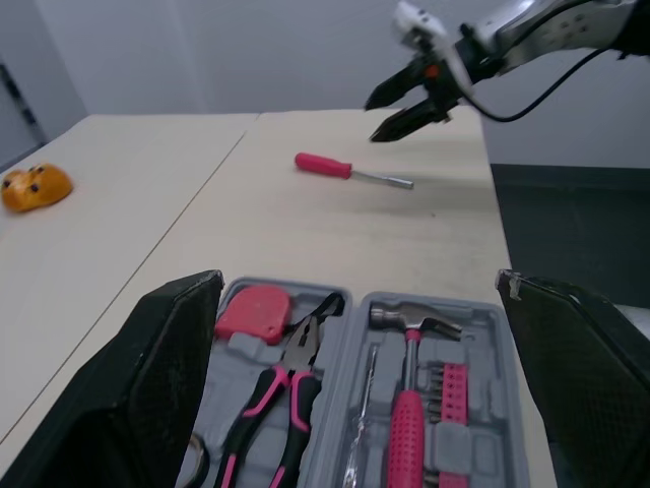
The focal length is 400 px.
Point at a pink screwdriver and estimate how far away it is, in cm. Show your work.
Location: (312, 163)
Opposite edges: (294, 159), (413, 185)
Apparent size = √((413 − 294)² + (185 − 159)²) = 122 px
True size ≈ 16.3 cm
Distance from the camera = focal length × true size / apparent size = 400 × 16.3 / 122 = 53.4 cm
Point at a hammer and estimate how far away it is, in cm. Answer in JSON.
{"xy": [409, 317], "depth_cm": 32.6}
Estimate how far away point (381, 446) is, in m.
0.26
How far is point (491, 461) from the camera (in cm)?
24.8
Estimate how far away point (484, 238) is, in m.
0.42
